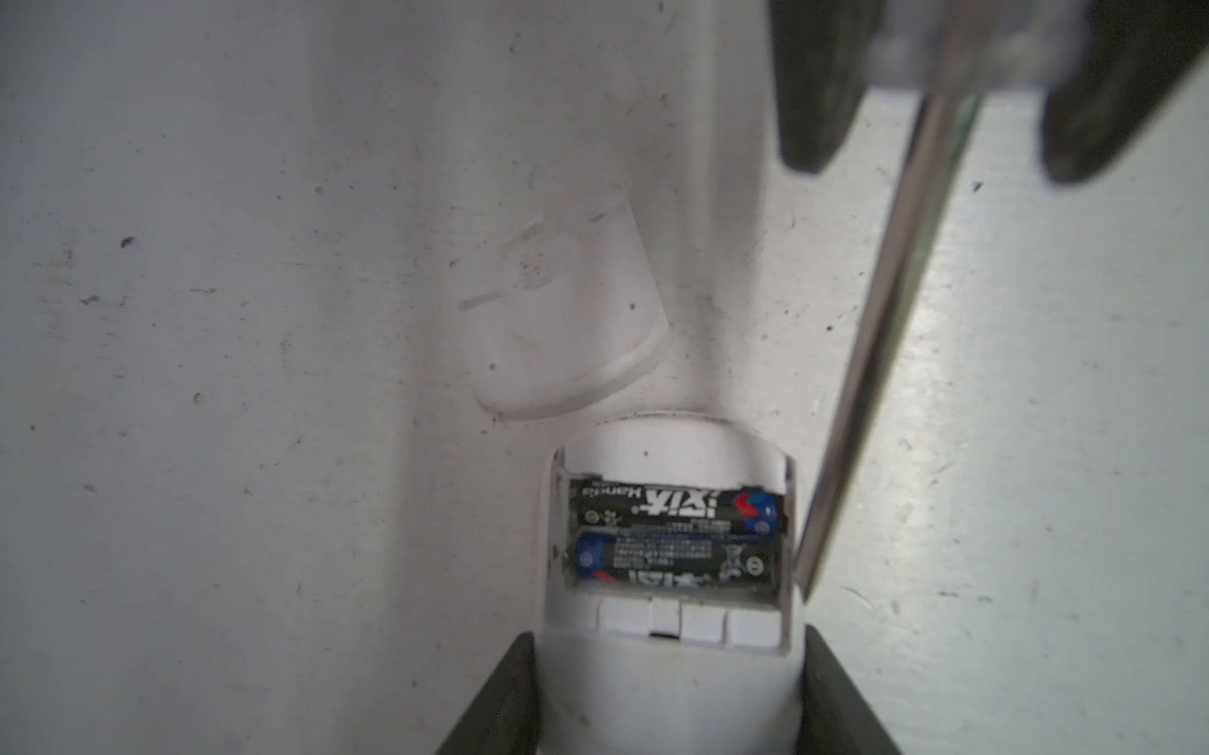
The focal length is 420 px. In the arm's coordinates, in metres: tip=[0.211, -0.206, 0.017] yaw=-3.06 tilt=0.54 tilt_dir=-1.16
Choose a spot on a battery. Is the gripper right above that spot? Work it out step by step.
Battery: at (606, 504)
Going straight down, the gripper lands at: (647, 634)
Gap right in the picture ≈ -0.004 m
Gap up in the picture ≈ 0.032 m
Picture right, in the arm's axes = (cos(yaw), sin(yaw)) = (cos(-3.06), sin(-3.06)) = (-0.997, -0.082)
Picture up, in the arm's axes = (-sin(yaw), cos(yaw)) = (0.082, -0.997)
Move = gap right · picture right + gap up · picture up = -0.004 · (-0.997, -0.082) + 0.032 · (0.082, -0.997) = (0.007, -0.032) m
New position = tip + move = (0.211, -0.206) + (0.007, -0.032) = (0.218, -0.238) m
Distance to move = √(0.007² + (-0.032)²) = 0.033 m
Lined up (within 0.02 m)? 0.033 ≥ 0.02, so no
